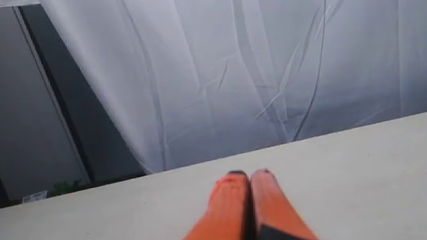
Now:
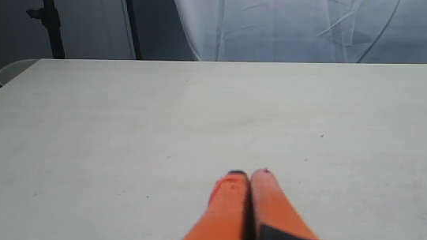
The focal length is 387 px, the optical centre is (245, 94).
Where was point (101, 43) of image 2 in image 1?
[44, 158]
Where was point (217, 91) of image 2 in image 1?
[170, 210]
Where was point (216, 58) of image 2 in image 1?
[165, 164]
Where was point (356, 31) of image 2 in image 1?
[288, 107]
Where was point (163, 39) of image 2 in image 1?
[108, 139]
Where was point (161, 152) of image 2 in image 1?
out of view
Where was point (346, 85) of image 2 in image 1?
[290, 172]
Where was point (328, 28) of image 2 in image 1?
[263, 110]
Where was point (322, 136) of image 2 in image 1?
out of view
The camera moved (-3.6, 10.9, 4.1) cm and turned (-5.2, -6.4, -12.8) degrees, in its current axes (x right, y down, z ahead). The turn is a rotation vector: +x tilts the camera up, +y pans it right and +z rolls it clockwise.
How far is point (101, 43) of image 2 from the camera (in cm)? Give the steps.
In image 1: (44, 158)
Lens distortion: small
With the camera's turn undone = (44, 158) rotated by (5.2, 6.4, 12.8) degrees = (92, 82)
Shift in y = 82 − 43 = 39 px
Pixels from centre = 82 − 94 = -12 px
Depth = (focal length × move down − pixels from centre × move ahead) ÷ shift = (387 × 10.9 − (-12) × 4.1) ÷ 39 = (4218.3 − (-49.2)) ÷ 39 = 4267.5 ÷ 39 = 109.4 cm
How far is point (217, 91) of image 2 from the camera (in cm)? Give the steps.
In image 1: (170, 210)
Lens distortion: small
With the camera's turn undone = (170, 210) rotated by (5.2, 6.4, 12.8) degrees = (196, 157)
Shift in y = 157 − 91 = 66 px
Pixels from centre = 157 − 94 = 63 px
Depth = (focal length × move down − pixels from centre × move ahead) ÷ shift = (387 × 10.9 − 63 × 4.1) ÷ 66 = (4218.3 − 258.3) ÷ 66 = 3960 ÷ 66 = 60.0 cm
